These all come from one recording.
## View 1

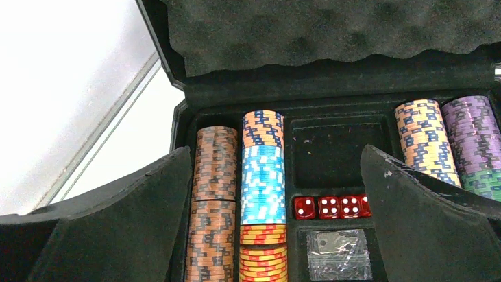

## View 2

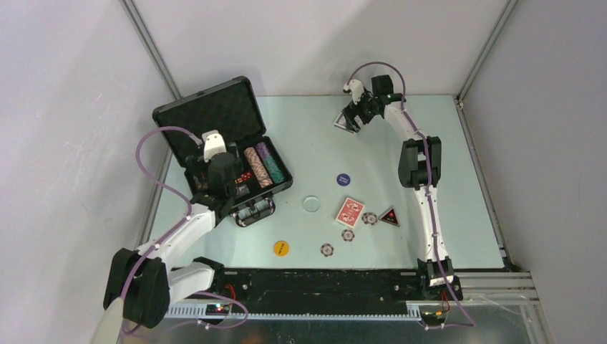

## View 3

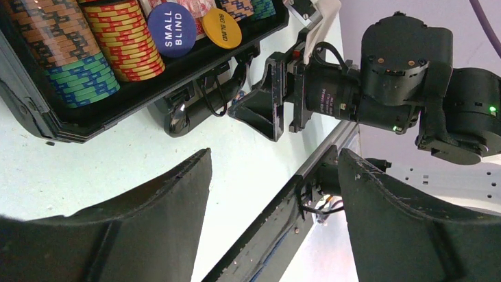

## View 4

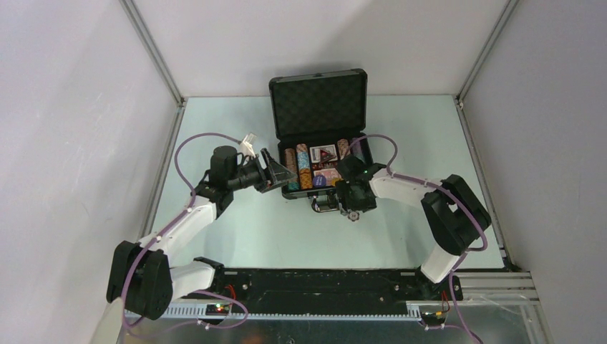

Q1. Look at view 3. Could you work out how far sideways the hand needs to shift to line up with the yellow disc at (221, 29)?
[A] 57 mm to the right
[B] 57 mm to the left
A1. [B] 57 mm to the left

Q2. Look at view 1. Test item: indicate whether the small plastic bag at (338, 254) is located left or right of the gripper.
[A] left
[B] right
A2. [B] right

